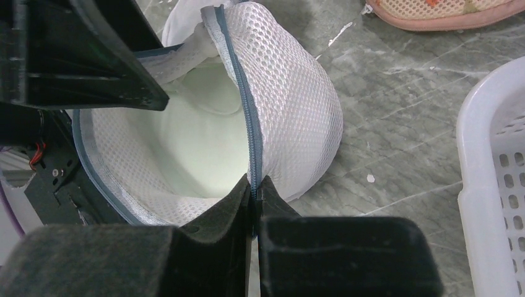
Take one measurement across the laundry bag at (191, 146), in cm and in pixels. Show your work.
True size ≈ 16.2 cm
Edges: (122, 216), (297, 41)
Size in the image = sqrt((297 - 122)^2 + (216 - 41)^2) = 247 px
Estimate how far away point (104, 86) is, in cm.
16.0
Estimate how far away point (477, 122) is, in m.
0.131
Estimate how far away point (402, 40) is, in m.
0.241
